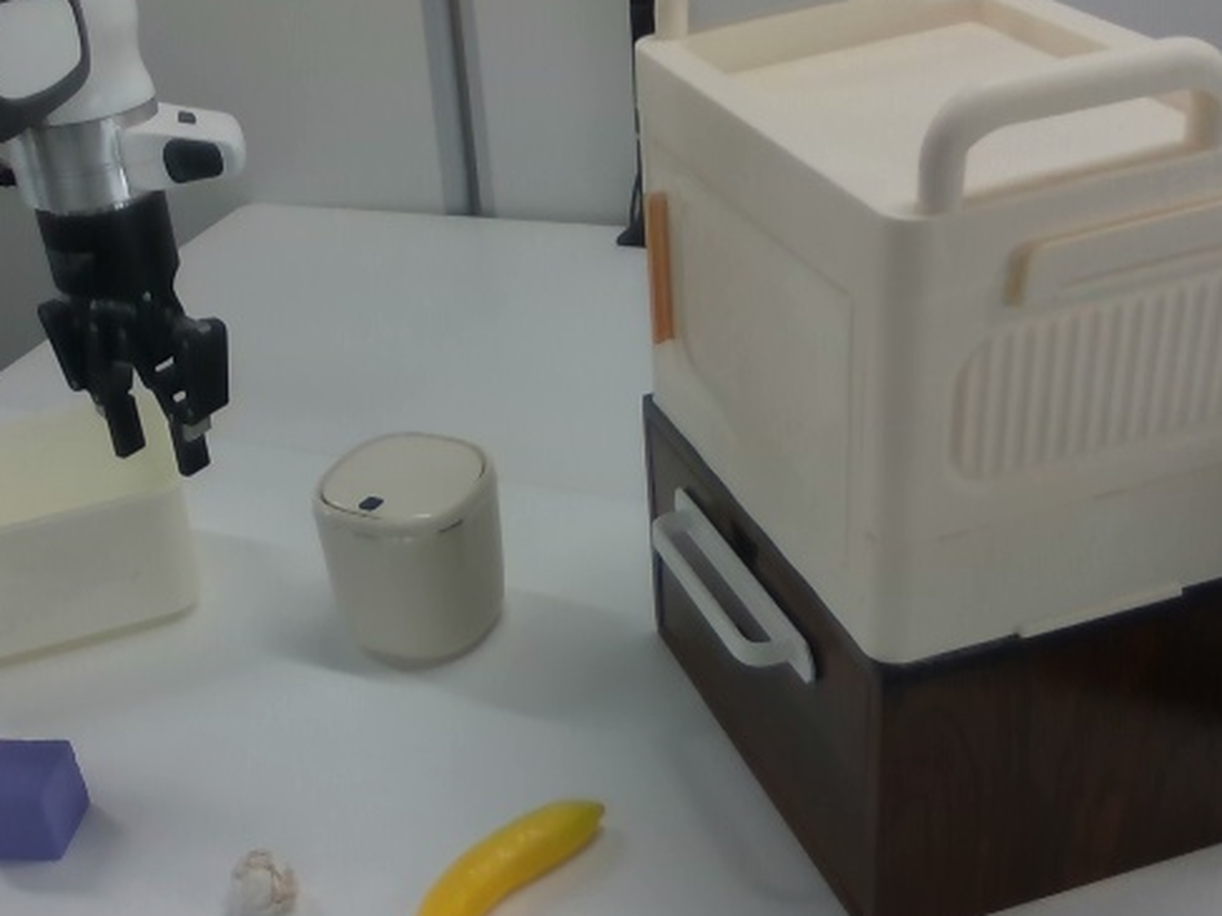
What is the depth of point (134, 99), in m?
0.837
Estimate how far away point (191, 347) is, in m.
0.881
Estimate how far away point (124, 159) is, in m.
0.837
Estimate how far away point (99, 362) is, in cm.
93.4
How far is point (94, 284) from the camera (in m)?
0.874
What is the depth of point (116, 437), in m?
0.973
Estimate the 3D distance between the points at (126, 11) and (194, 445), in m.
0.254
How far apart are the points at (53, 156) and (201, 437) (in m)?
0.192
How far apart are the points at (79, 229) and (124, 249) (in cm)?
2.7
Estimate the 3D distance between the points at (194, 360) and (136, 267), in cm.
6.2
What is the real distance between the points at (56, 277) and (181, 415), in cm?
10.8
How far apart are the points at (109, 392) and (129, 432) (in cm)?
3.3
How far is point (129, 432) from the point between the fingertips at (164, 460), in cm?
3.1
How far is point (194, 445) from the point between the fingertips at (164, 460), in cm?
4.5
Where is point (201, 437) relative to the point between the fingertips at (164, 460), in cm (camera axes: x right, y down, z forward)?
2.9, -1.2, -3.3
